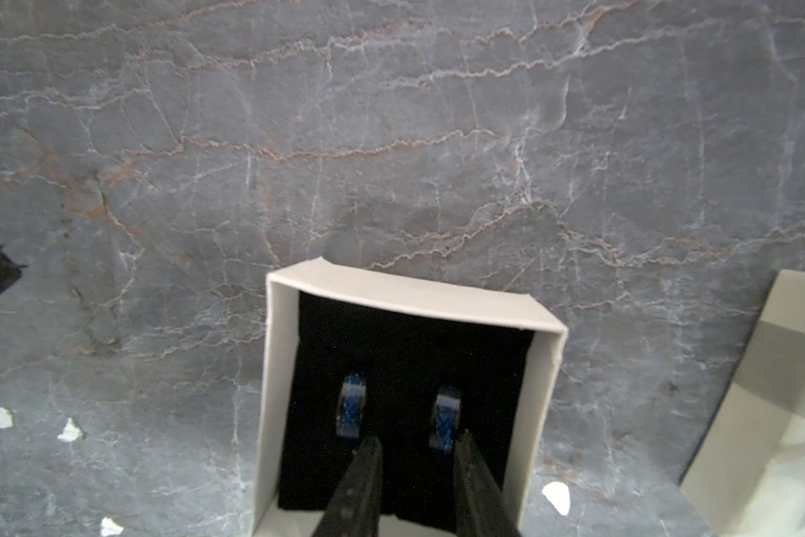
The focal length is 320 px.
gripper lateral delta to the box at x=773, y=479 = 0.098 m right
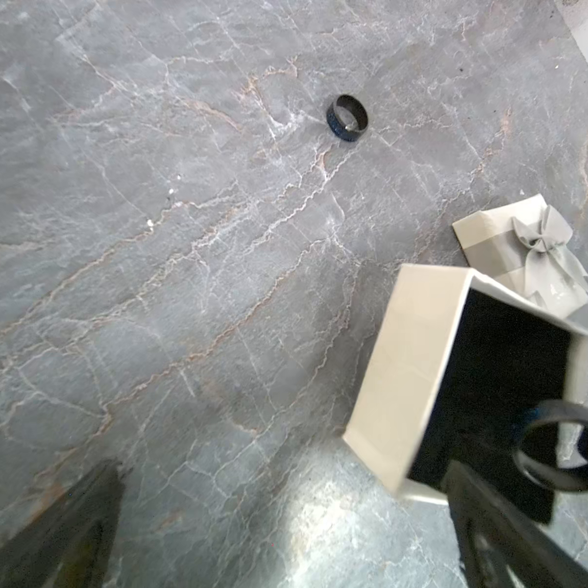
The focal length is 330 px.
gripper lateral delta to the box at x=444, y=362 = 0.049 m right
